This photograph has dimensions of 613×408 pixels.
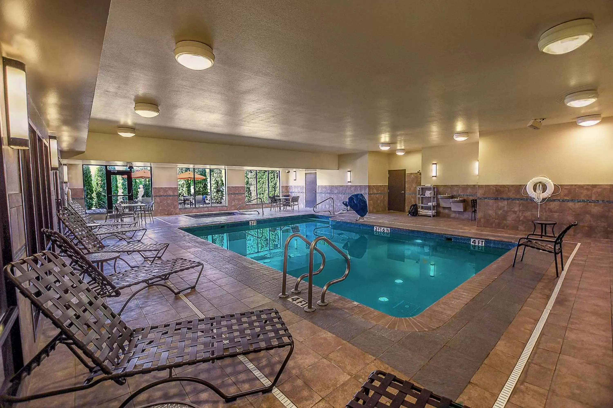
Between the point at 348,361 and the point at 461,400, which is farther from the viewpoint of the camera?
the point at 348,361

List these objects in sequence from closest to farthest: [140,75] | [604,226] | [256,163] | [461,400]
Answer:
[461,400], [140,75], [604,226], [256,163]

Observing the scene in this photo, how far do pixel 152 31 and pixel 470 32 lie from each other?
2.73 metres

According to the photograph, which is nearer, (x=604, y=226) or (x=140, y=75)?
(x=140, y=75)

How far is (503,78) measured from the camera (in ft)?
11.8

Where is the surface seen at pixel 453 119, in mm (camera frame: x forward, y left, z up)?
(5832, -2983, 1725)

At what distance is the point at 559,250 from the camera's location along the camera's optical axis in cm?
426

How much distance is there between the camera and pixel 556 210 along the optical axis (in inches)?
265

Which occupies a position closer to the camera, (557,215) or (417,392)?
(417,392)

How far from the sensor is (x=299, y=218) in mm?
11898

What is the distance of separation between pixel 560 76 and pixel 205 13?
4.17 meters

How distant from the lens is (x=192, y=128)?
22.1ft

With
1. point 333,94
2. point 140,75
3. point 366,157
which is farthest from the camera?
point 366,157

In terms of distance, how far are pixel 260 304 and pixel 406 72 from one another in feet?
10.3

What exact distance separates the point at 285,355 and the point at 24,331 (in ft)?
5.54

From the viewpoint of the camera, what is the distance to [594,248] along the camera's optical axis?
5371 mm

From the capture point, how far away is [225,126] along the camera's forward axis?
21.3ft

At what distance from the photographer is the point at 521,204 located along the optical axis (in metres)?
7.23

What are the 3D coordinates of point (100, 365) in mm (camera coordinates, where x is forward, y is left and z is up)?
(1455, 1046, -817)

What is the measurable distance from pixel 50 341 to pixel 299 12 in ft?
9.73

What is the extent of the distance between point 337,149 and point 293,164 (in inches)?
70.1

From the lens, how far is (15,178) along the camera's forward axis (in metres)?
1.99

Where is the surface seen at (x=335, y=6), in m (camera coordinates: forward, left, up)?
(2.10, -0.21, 1.45)
